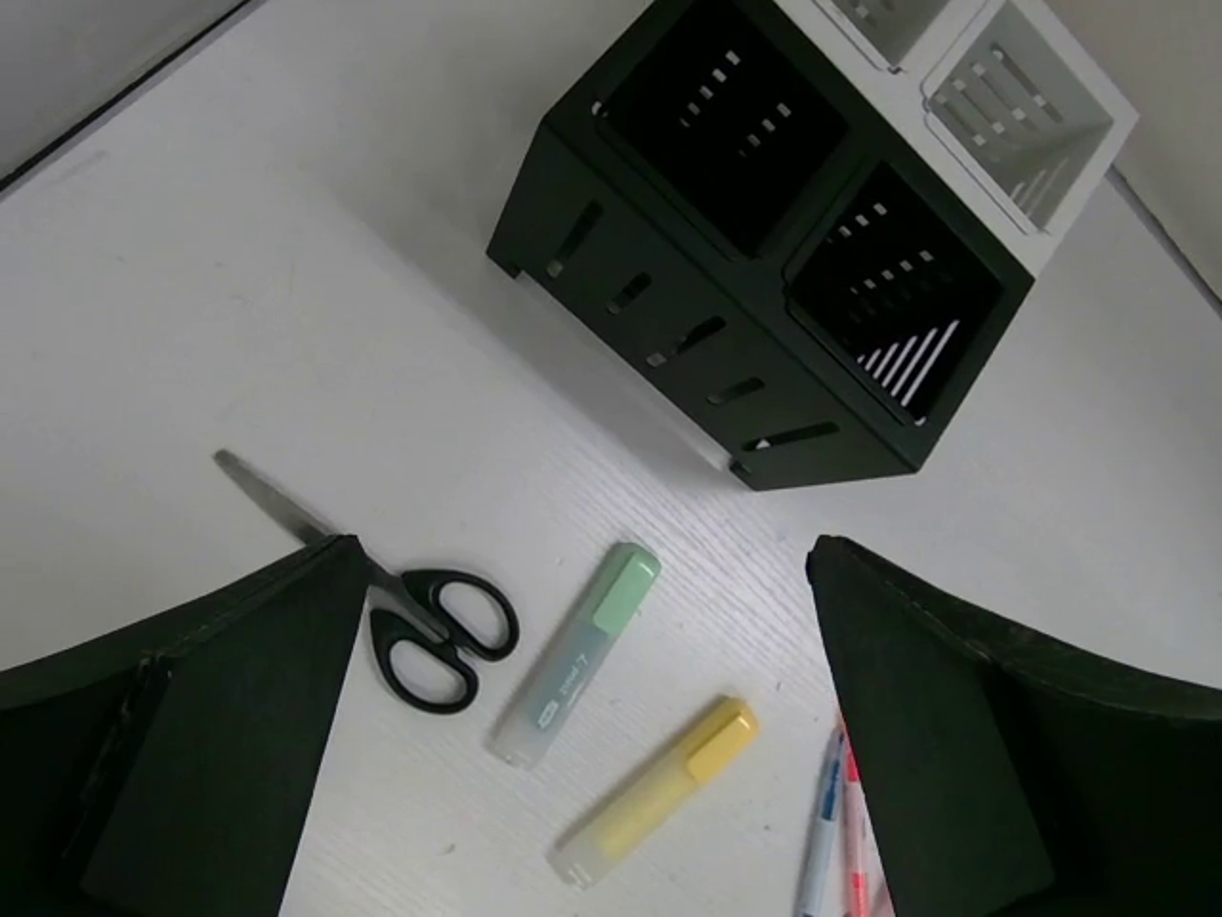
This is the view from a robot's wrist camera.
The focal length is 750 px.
### How far away from the viewer does the blue pen at pixel [825, 820] sit (m)?
0.400 m

### How long is the yellow marker at pixel [728, 730], measured along its longest visible side (m)?
0.120 m

### Estimate depth: the yellow marker at pixel [728, 730]. (Unit: m)
0.372 m

### What width must the gripper clear to close on the yellow marker at pixel [728, 730] (m)?
0.022 m

